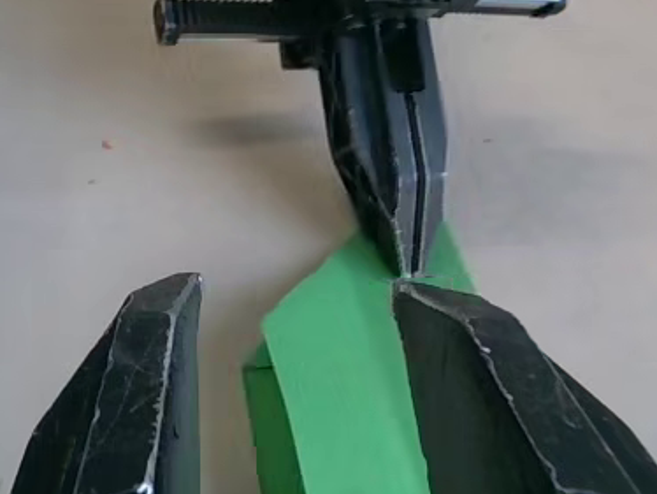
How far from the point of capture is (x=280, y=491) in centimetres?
15.0

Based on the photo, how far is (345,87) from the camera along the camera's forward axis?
0.609ft

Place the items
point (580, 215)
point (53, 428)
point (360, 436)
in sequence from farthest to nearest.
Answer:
point (580, 215) → point (360, 436) → point (53, 428)

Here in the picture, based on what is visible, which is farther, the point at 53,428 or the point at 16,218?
the point at 16,218

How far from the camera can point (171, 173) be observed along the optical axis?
19.2cm

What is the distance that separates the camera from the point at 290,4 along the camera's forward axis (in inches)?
7.58

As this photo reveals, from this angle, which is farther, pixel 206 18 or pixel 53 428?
pixel 206 18

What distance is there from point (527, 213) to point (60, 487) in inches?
6.90

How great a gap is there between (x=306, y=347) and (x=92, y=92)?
10.5 centimetres

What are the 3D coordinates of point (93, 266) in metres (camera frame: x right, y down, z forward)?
(-0.059, 0.005, 0.168)

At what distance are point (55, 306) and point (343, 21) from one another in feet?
0.338

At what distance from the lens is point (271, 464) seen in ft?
0.503

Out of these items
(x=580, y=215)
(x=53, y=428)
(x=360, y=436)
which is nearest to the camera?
(x=53, y=428)

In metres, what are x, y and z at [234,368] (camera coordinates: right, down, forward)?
(-0.023, 0.029, 0.165)

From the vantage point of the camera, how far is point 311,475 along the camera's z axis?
0.489ft

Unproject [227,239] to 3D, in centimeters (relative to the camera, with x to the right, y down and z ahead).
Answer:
(-2.7, -0.2, 18.2)

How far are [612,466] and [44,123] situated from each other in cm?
17.6

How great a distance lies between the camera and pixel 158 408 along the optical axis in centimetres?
6.6

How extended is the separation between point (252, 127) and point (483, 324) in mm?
145

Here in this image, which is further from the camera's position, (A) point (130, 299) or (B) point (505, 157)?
(B) point (505, 157)

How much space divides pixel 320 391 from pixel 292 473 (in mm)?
20

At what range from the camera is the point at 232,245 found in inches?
7.16

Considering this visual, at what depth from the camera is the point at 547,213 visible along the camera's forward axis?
0.702ft
